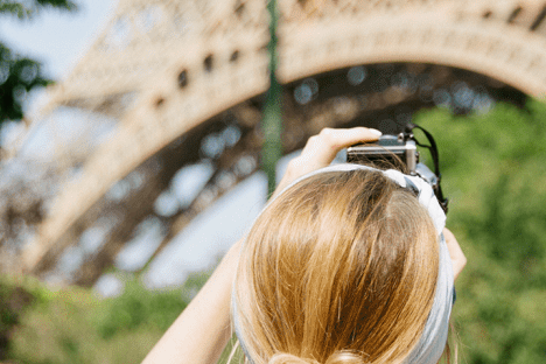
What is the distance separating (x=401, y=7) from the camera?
25603mm

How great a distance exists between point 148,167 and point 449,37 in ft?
26.4

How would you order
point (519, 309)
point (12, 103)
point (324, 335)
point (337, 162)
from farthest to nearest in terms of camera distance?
point (519, 309) → point (12, 103) → point (337, 162) → point (324, 335)

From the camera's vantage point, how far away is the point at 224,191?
29148mm

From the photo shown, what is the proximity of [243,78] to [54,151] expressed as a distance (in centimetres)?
471

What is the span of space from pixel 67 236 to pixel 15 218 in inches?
292

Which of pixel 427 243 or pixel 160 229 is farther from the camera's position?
pixel 160 229

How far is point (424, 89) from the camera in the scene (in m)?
27.6

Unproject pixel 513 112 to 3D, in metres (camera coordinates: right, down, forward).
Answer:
(4.95, -1.43, 23.67)

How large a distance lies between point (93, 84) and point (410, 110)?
7.69 meters

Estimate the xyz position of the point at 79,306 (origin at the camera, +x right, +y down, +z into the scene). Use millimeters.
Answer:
(-4628, 2985, 28502)

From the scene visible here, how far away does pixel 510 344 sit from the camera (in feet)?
48.7

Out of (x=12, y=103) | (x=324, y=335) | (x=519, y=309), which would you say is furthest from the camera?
(x=519, y=309)

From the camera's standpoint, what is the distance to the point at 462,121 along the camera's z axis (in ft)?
78.8

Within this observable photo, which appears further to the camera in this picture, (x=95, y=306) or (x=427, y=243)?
(x=95, y=306)

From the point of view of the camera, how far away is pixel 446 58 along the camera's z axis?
23.6m

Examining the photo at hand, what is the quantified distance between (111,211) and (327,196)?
26244 millimetres

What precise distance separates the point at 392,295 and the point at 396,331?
0.14 feet

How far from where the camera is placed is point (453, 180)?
21.6m

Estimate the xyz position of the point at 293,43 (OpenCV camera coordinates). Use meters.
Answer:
(0.46, -3.12, 26.25)

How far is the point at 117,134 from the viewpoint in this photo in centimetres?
2711

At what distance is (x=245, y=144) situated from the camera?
28.9 meters
